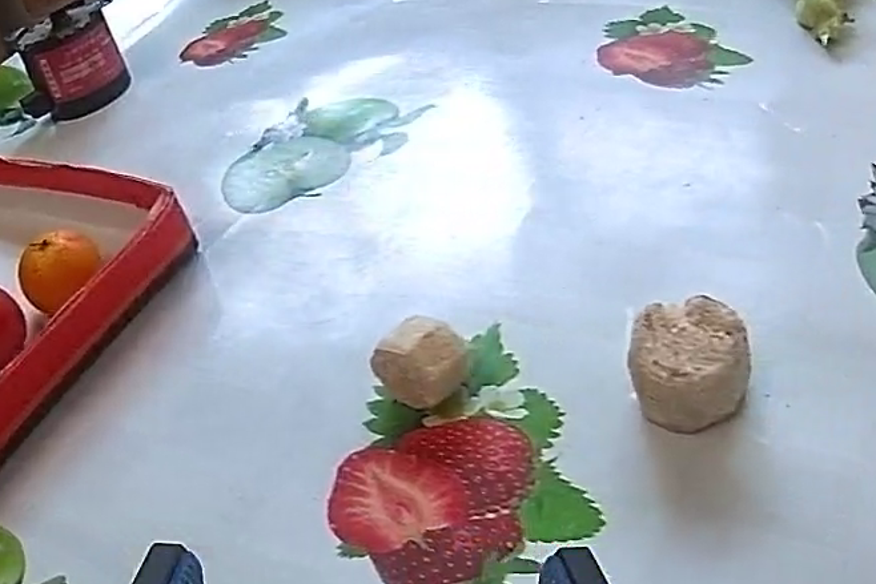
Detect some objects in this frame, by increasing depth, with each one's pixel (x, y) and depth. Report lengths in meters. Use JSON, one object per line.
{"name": "beige wooden block", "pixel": [690, 359], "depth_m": 0.199}
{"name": "beige wooden block", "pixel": [422, 361], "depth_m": 0.229}
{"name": "orange fruit", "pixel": [53, 265], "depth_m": 0.299}

